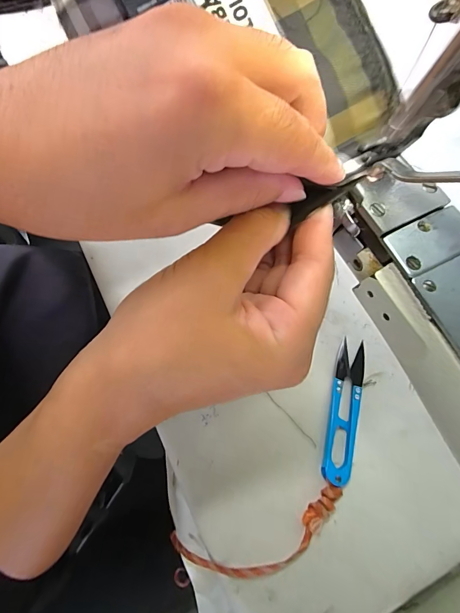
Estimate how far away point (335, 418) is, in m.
0.24
